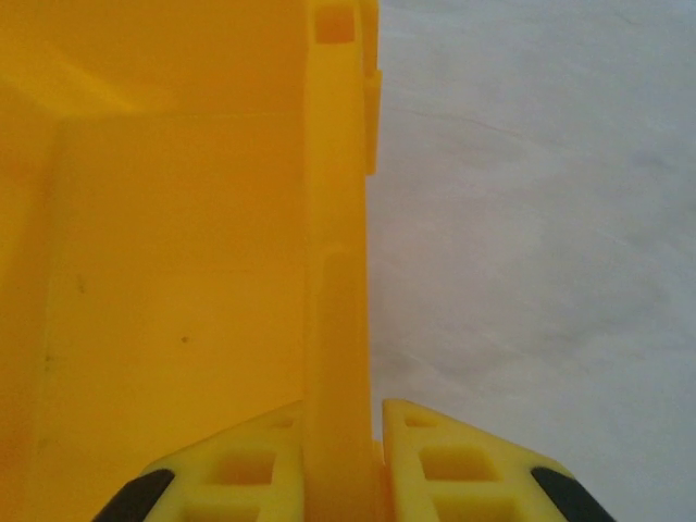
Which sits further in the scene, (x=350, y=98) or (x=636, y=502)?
(x=636, y=502)

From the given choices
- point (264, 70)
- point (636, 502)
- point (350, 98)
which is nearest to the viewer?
point (350, 98)

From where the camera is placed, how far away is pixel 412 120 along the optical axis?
172mm

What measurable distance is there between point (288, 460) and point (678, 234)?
0.180m

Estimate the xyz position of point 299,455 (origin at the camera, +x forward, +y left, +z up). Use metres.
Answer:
(0.067, 0.007, -0.030)

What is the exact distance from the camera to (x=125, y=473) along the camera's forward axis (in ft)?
0.451

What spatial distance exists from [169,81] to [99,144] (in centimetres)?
3.7

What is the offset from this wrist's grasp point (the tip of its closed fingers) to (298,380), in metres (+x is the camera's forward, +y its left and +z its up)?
(0.046, 0.016, -0.003)

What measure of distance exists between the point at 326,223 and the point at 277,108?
0.309 ft

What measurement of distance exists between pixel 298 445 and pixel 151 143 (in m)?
0.124

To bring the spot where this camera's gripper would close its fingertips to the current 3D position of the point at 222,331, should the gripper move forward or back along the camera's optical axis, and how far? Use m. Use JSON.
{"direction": "forward", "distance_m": 0.048}

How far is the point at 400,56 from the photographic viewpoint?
0.175m

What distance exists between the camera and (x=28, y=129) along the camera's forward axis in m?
0.138

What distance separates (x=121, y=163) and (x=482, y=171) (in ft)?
0.445

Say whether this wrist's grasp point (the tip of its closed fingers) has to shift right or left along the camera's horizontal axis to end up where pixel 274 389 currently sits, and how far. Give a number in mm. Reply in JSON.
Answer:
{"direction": "left", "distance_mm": 24}

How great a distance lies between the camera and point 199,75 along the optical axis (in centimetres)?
13.6

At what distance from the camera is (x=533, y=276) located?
0.167 metres

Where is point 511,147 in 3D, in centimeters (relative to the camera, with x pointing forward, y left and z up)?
(17.2, -6.8, 4.6)

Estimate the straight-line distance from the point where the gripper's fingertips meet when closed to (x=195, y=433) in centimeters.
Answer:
7.0

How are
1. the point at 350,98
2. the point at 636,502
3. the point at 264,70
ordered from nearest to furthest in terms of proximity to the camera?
the point at 350,98
the point at 264,70
the point at 636,502

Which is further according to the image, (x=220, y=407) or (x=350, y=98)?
(x=220, y=407)

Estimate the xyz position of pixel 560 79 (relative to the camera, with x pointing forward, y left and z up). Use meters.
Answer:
(0.174, -0.089, 0.075)

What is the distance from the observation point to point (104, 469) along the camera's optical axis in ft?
0.451

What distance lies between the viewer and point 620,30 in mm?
176

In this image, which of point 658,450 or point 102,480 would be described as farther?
point 658,450

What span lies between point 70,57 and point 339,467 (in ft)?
0.460

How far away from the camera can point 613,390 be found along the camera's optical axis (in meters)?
0.163
